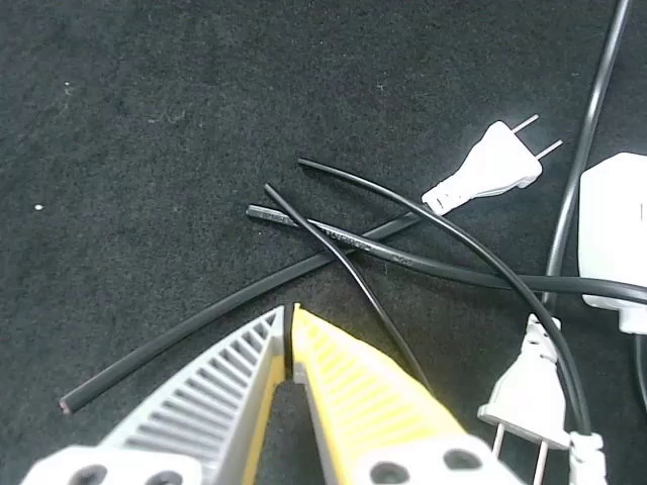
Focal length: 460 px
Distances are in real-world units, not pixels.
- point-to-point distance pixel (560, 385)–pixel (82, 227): 16.6 centimetres
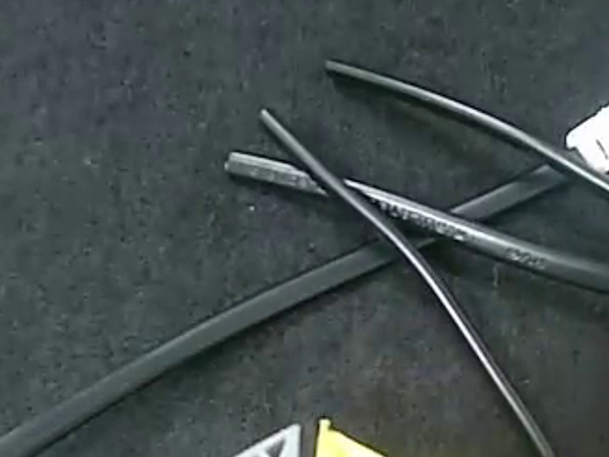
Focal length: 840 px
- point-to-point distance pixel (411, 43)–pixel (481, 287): 4.8 centimetres
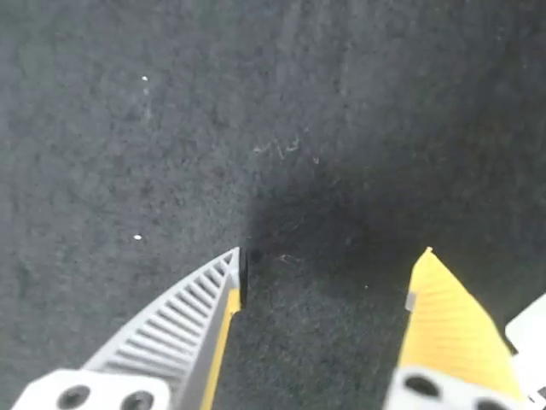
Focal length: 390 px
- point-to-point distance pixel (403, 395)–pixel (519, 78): 9.5 centimetres
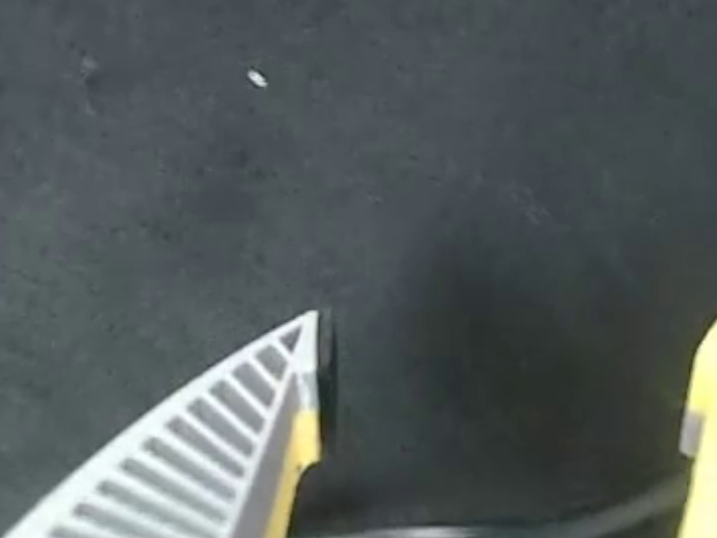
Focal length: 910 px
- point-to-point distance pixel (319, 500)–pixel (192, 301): 4.1 centimetres
